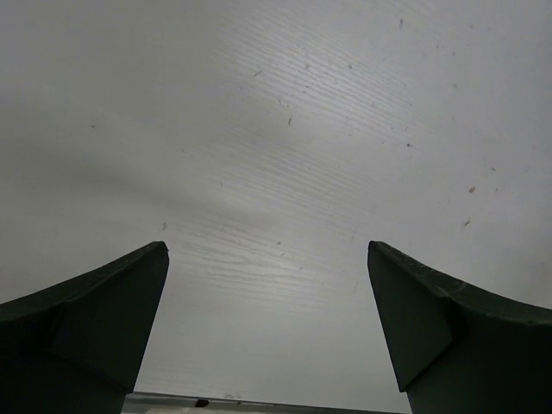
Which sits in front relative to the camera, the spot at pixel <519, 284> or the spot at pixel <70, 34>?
Looks like the spot at pixel <70, 34>.
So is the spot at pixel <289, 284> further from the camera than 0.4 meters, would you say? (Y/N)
N
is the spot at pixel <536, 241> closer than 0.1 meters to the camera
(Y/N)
N
